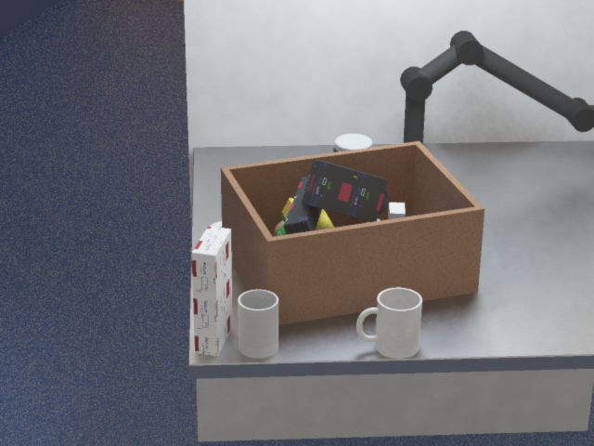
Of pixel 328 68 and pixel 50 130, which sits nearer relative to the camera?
pixel 328 68

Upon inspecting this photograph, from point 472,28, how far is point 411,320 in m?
0.908

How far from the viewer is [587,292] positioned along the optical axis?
8.250 feet

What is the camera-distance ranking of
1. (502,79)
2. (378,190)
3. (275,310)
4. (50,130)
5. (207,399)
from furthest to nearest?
1. (50,130)
2. (207,399)
3. (502,79)
4. (378,190)
5. (275,310)

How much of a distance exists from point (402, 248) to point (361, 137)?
413 mm

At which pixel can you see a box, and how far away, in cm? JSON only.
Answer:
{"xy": [344, 190], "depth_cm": 243.2}

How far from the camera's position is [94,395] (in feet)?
11.824

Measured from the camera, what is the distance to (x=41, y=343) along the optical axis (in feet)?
12.537

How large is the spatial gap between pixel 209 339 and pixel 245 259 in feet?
0.750

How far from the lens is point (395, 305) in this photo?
2352mm

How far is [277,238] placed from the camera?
233.1 centimetres

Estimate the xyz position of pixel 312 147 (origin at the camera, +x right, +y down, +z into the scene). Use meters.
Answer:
(0.034, -0.168, 3.061)

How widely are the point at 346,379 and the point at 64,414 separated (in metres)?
0.740

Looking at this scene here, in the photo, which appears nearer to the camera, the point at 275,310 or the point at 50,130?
the point at 275,310

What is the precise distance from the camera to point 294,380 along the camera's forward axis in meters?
3.362

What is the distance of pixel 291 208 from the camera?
247.8 cm

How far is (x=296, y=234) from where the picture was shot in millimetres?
2343

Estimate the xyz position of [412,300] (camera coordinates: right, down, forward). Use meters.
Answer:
(0.196, 0.131, 2.336)
